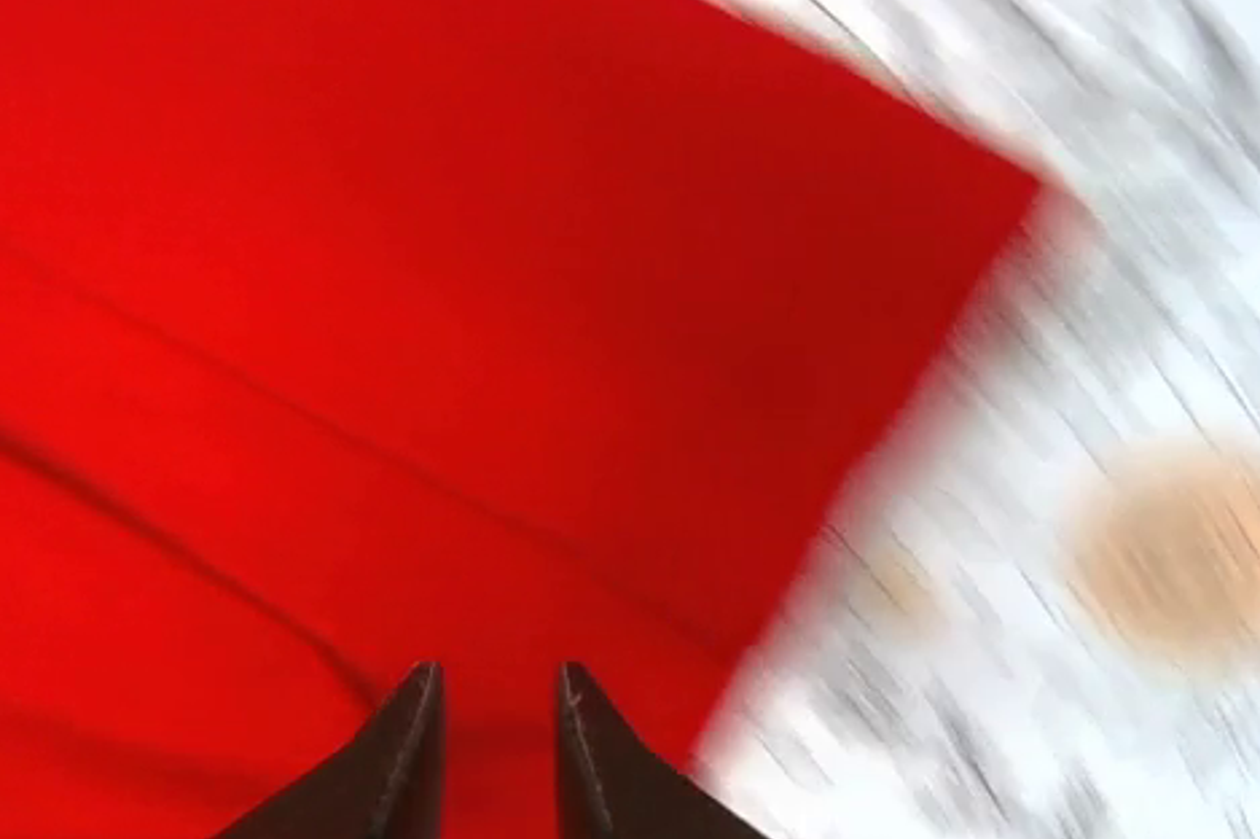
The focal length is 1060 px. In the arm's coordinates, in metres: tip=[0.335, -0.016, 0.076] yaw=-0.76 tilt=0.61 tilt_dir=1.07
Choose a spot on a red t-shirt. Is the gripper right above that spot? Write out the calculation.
Red t-shirt: at (184, 297)
Where the gripper would land: (559, 555)
Error right in the picture ≈ -0.075 m
Error up in the picture ≈ 0.050 m
Picture right, in the arm's axes = (cos(yaw), sin(yaw)) = (cos(-0.76), sin(-0.76)) = (0.725, -0.689)
Picture up, in the arm's axes = (-sin(yaw), cos(yaw)) = (0.689, 0.725)
Move = error right × picture right + error up × picture up = -0.075 × (0.725, -0.689) + 0.050 × (0.689, 0.725) = (-0.020, 0.088) m
Target = tip + move = (0.335, -0.016) + (-0.020, 0.088) = (0.315, 0.072) m
Distance to move = √((-0.020)² + 0.088²) = 0.090 m
Lined up (within 0.02 m)? 0.090 ≥ 0.02, so no
